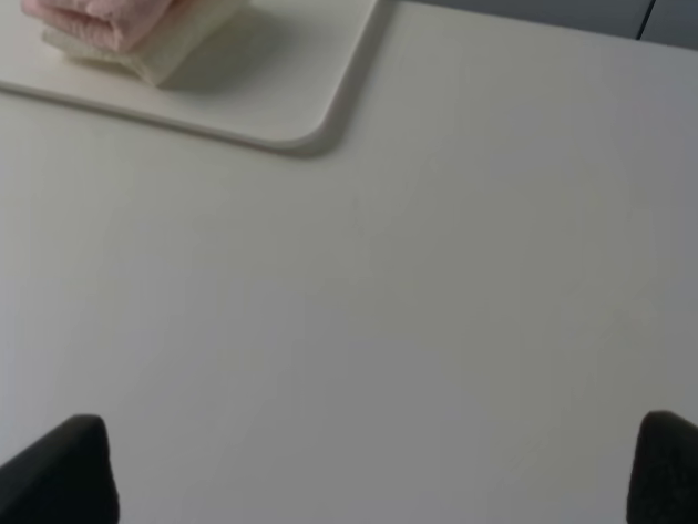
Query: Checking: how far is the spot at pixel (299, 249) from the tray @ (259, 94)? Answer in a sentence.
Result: The distance of the spot at pixel (299, 249) from the tray @ (259, 94) is about 155 mm.
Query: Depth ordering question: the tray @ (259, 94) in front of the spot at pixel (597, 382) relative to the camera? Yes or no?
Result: No.
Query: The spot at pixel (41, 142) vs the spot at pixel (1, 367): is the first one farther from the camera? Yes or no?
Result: Yes.
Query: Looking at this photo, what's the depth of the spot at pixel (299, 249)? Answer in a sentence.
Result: The spot at pixel (299, 249) is at a depth of 446 mm.
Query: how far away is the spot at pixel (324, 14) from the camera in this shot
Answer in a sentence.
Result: The distance from the camera to the spot at pixel (324, 14) is 593 mm.
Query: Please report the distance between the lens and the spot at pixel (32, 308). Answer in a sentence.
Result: Looking through the camera, the spot at pixel (32, 308) is about 413 mm away.
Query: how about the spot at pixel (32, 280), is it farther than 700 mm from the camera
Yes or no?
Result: No.
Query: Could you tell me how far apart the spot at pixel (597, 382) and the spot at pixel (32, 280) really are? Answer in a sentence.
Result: The 3D distance between the spot at pixel (597, 382) and the spot at pixel (32, 280) comes to 349 mm.
